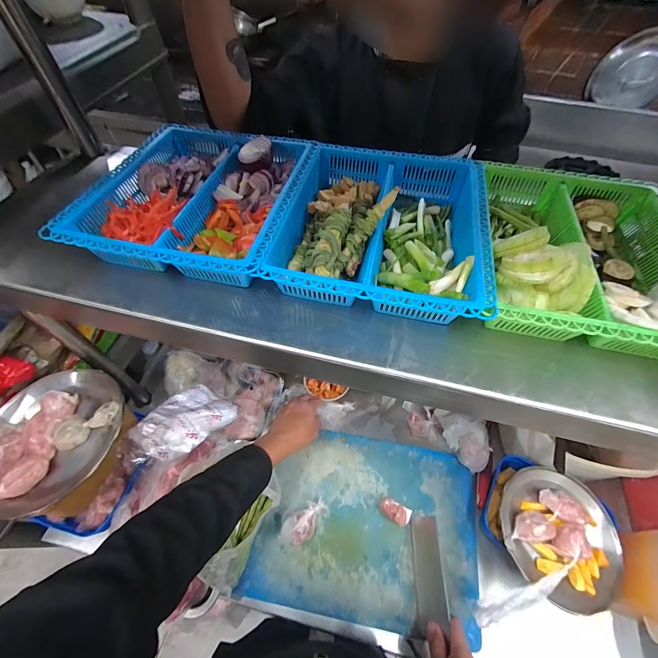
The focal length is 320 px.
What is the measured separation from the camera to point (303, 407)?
589 millimetres

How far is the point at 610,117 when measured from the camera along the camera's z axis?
59.47 inches

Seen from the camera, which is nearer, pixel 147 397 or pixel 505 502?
pixel 505 502

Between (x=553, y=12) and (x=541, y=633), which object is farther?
(x=553, y=12)

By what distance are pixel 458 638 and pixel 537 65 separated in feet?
6.955

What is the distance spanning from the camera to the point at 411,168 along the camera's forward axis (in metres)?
0.416

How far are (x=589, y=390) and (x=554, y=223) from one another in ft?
0.691

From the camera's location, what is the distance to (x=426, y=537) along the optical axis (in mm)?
563

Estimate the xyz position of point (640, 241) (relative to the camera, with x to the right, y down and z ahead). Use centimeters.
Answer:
(37.3, -10.5, 37.7)

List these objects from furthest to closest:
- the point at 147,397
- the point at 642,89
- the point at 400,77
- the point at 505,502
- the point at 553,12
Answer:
the point at 642,89 → the point at 553,12 → the point at 147,397 → the point at 400,77 → the point at 505,502

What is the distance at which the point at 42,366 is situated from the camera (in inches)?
22.94

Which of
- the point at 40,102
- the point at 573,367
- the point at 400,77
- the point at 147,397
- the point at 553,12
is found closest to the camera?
the point at 573,367

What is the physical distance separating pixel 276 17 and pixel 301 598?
2.109 metres

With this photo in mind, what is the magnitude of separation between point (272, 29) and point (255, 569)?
6.748 ft

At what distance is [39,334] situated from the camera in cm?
57.6

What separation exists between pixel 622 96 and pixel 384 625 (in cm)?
220.7

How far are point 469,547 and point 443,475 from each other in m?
0.123

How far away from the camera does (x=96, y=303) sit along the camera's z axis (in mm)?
337

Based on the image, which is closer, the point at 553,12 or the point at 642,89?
the point at 553,12

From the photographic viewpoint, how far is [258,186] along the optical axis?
402 millimetres

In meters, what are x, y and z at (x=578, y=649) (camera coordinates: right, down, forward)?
(0.441, 0.567, 0.557)

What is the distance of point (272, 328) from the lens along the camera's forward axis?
31.5cm

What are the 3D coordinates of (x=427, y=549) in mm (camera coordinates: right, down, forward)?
(174, 387, 553)
